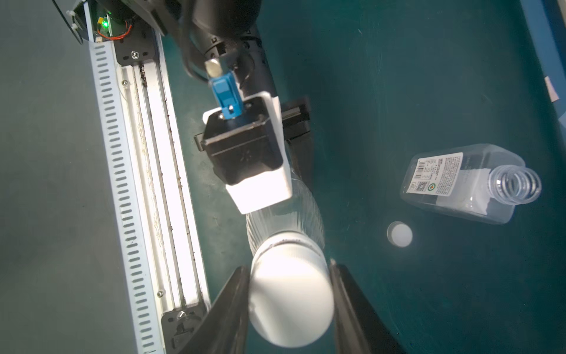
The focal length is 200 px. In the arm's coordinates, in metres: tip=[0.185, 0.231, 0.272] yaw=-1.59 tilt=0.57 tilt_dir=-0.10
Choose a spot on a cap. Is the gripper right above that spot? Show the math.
Cap: at (291, 302)
Where the gripper would land: (294, 280)
Offset right in the image ~ -0.002 m
Offset up in the image ~ -0.005 m
Image right, in the arm's axes = (cos(yaw), sin(yaw)) = (cos(-1.59), sin(-1.59)) = (-0.019, -1.000)
Image up, in the arm's axes = (-sin(yaw), cos(yaw)) = (1.000, -0.019)
Move = offset right * image right + offset up * image up = -0.002 * (-0.019, -1.000) + (-0.005) * (1.000, -0.019) = (-0.005, 0.002) m
New position = tip + move = (0.185, 0.231) + (-0.005, 0.002) = (0.180, 0.233) m
Length of the move = sqrt((-0.005)**2 + 0.002**2) = 0.005 m
Lined up (within 0.02 m)? 0.005 < 0.02, so yes
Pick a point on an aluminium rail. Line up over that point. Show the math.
Aluminium rail: at (146, 171)
Where the gripper would land: (294, 280)
Offset right in the image ~ -0.239 m
Offset up in the image ~ 0.066 m
Image right, in the arm's axes = (cos(yaw), sin(yaw)) = (cos(-1.59), sin(-1.59)) = (-0.019, -1.000)
Image up, in the arm's axes = (-sin(yaw), cos(yaw)) = (1.000, -0.019)
Move = offset right * image right + offset up * image up = -0.239 * (-0.019, -1.000) + 0.066 * (1.000, -0.019) = (0.071, 0.238) m
New position = tip + move = (0.185, 0.231) + (0.071, 0.238) = (0.256, 0.469) m
Length of the move = sqrt(0.071**2 + 0.238**2) = 0.248 m
Lined up before moving (within 0.02 m)? 0.248 >= 0.02, so no
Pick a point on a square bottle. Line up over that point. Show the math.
Square bottle: at (459, 184)
Where the gripper would land: (294, 280)
Offset right in the image ~ 0.226 m
Offset up in the image ~ 0.047 m
Image right, in the arm's axes = (cos(yaw), sin(yaw)) = (cos(-1.59), sin(-1.59)) = (-0.019, -1.000)
Image up, in the arm's axes = (-sin(yaw), cos(yaw)) = (1.000, -0.019)
Move = offset right * image right + offset up * image up = 0.226 * (-0.019, -1.000) + 0.047 * (1.000, -0.019) = (0.043, -0.227) m
New position = tip + move = (0.185, 0.231) + (0.043, -0.227) = (0.228, 0.004) m
Length of the move = sqrt(0.043**2 + (-0.227)**2) = 0.231 m
Lined up before moving (within 0.02 m)? 0.231 >= 0.02, so no
